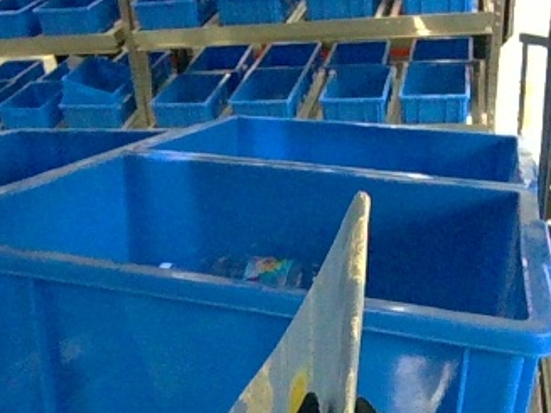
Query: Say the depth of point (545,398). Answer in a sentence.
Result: The camera is separated from point (545,398) by 23.1 inches.
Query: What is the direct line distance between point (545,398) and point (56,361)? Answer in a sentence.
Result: The direct distance between point (545,398) and point (56,361) works out to 16.4 inches.
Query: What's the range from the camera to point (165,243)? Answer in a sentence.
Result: The distance from the camera to point (165,243) comes out to 32.1 inches.
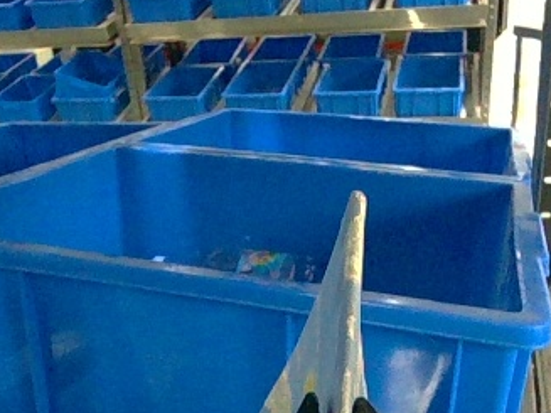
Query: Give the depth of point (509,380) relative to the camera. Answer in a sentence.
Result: From the viewpoint of this photo, point (509,380) is 14.8 inches away.
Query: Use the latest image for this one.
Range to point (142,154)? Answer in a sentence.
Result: The camera depth at point (142,154) is 31.3 inches.
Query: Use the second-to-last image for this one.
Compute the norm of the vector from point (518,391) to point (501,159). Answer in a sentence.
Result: Measured in 3D, the distance from point (518,391) to point (501,159) is 24.6 inches.
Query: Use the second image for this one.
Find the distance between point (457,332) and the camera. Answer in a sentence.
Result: The distance between the lens and point (457,332) is 14.4 inches.
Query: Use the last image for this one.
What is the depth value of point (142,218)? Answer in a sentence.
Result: Point (142,218) has a depth from the camera of 32.0 inches.
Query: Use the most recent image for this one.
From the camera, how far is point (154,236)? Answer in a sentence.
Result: The distance between the lens and point (154,236) is 32.0 inches.
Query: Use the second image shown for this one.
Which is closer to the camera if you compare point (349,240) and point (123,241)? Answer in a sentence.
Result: Of point (349,240) and point (123,241), the camera is closer to point (349,240).
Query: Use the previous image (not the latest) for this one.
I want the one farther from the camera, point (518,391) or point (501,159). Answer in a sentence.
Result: Depth comparison of point (518,391) and point (501,159): the farther is point (501,159).
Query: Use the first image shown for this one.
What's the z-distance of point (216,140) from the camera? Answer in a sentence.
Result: Point (216,140) lies at roughly 39.9 inches from the camera.
